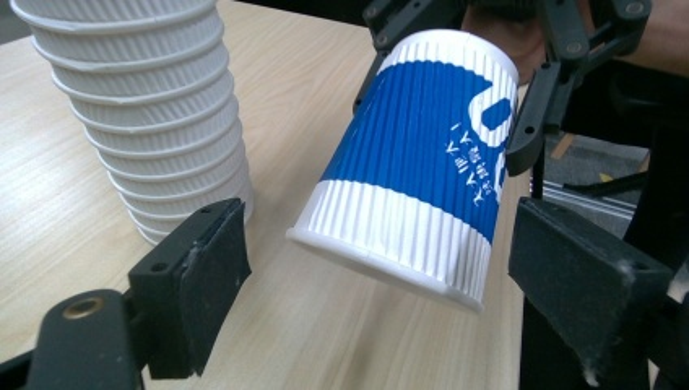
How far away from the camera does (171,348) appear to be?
0.07 meters

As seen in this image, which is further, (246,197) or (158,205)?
(246,197)

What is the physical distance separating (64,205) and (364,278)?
0.704 ft

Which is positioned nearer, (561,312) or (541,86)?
(561,312)

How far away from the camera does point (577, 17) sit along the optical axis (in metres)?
0.13

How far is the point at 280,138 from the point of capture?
12.34 inches

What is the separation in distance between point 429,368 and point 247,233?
0.14 m

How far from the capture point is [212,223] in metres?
0.08

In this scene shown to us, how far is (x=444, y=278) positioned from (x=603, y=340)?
4.0 centimetres

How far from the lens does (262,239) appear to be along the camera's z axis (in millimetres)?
233

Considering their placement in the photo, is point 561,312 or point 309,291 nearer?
point 561,312

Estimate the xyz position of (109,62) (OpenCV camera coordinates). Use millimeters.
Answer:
(-93, -53, 138)

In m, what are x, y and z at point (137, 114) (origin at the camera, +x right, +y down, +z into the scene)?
(-0.092, -0.036, 0.155)

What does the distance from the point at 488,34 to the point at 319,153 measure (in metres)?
0.17

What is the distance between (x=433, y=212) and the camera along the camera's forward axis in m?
0.10

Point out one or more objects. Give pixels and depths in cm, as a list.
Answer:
- cup [415,153]: 10.8 cm

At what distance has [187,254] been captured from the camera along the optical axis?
0.230ft

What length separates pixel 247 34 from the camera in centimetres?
48.0
